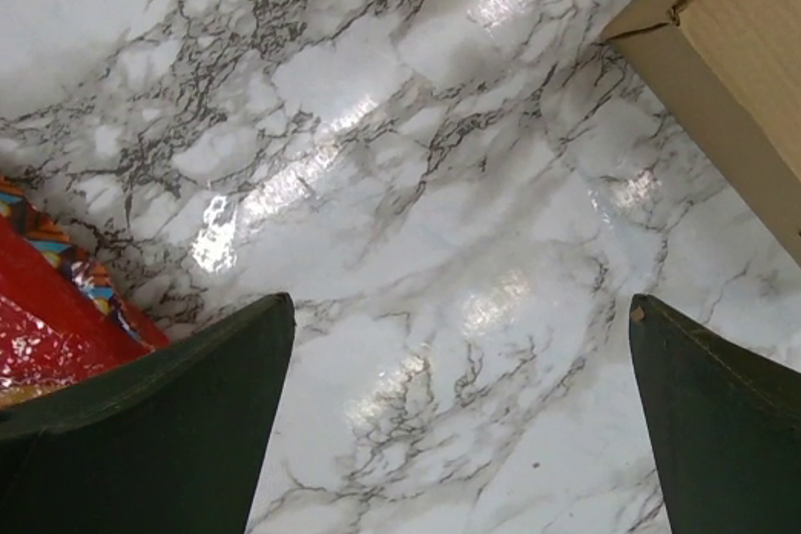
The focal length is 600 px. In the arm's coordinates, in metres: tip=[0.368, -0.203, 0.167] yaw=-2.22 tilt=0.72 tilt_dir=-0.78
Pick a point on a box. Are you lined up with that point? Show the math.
Box: pixel (761, 37)
Spot straight below the gripper: (439, 224)
Error right in the image ≈ 0.104 m
Error up in the image ≈ 0.074 m
Image right, in the arm's axes = (cos(yaw), sin(yaw)) = (cos(-2.22), sin(-2.22)) = (-0.605, -0.797)
Image up, in the arm's axes = (-sin(yaw), cos(yaw)) = (0.797, -0.605)
Move = error right * image right + error up * image up = 0.104 * (-0.605, -0.797) + 0.074 * (0.797, -0.605) = (-0.004, -0.128) m
Target = tip + move = (0.368, -0.203) + (-0.004, -0.128) = (0.364, -0.331) m
Length of the move = sqrt((-0.004)^2 + (-0.128)^2) = 0.128 m
Lined up (within 0.02 m)? 0.128 >= 0.02, so no
